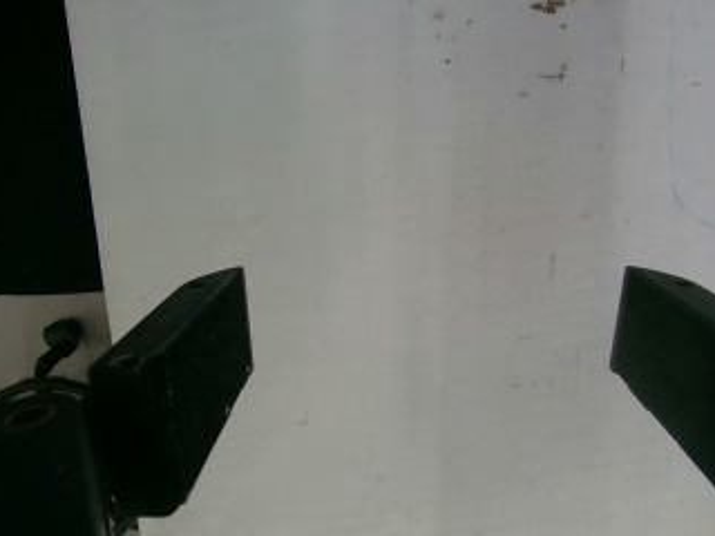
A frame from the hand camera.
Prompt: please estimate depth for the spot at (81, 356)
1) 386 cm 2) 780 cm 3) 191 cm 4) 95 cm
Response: 4) 95 cm

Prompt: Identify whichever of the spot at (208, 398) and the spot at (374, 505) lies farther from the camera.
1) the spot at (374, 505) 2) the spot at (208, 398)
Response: 1) the spot at (374, 505)

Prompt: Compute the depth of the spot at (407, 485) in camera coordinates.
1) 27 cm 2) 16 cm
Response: 1) 27 cm

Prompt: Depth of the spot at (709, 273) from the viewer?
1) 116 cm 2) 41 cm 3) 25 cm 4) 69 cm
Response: 3) 25 cm

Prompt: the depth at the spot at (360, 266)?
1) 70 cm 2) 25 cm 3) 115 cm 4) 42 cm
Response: 2) 25 cm

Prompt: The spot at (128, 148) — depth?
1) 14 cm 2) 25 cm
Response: 2) 25 cm

